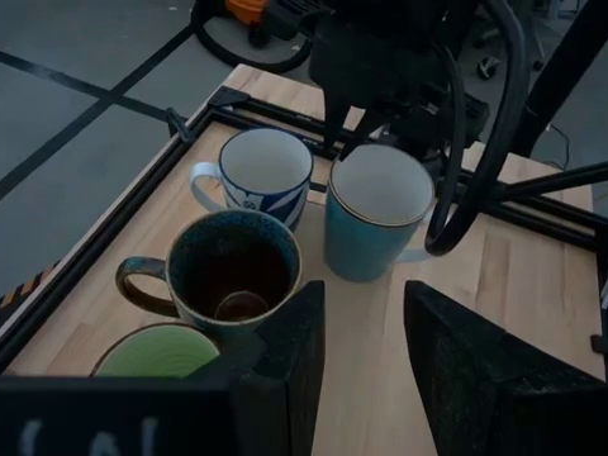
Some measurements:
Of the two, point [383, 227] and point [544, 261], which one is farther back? Point [544, 261].
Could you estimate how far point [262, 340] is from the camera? Approximately 7.2 cm.
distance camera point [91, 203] Approximately 161.0 cm.
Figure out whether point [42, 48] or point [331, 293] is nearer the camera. Point [331, 293].
